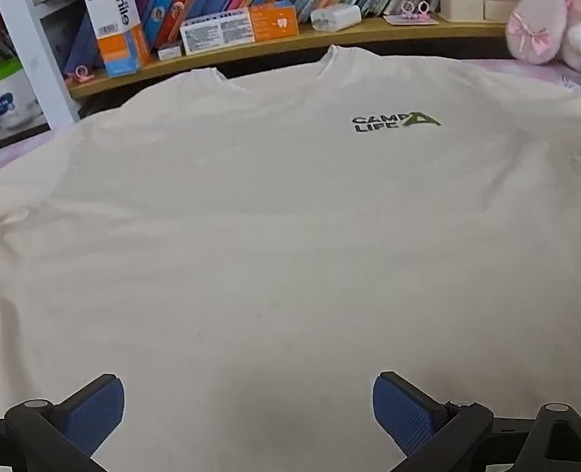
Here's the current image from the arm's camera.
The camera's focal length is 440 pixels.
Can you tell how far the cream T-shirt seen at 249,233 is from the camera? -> 28.4 centimetres
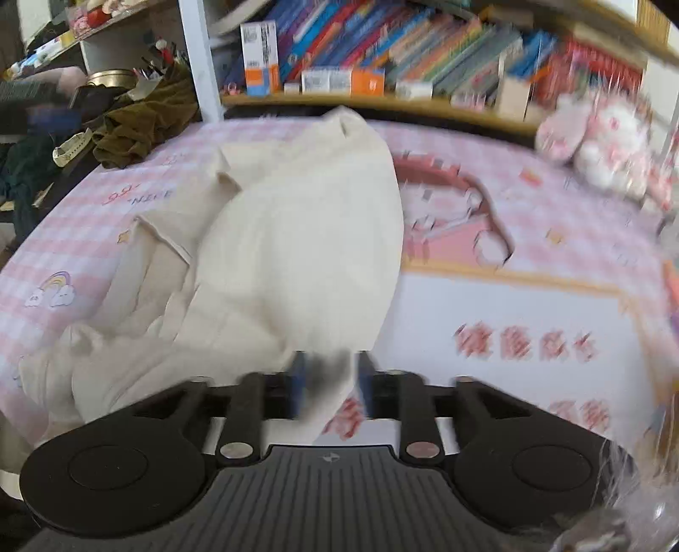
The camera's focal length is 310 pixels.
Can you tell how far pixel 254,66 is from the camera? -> 47.3 centimetres
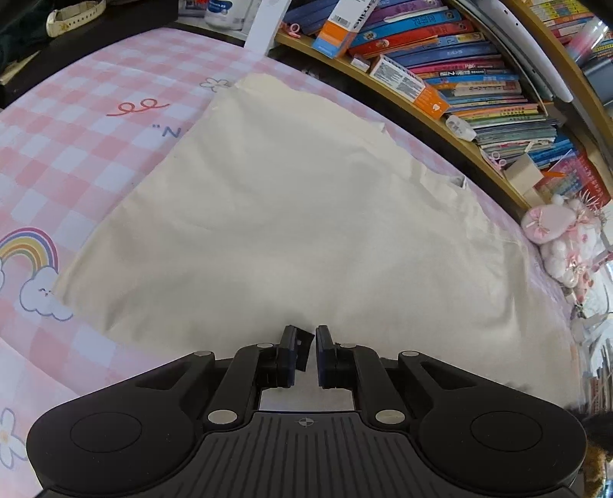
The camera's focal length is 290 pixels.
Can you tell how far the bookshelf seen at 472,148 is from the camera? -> 44.5 centimetres
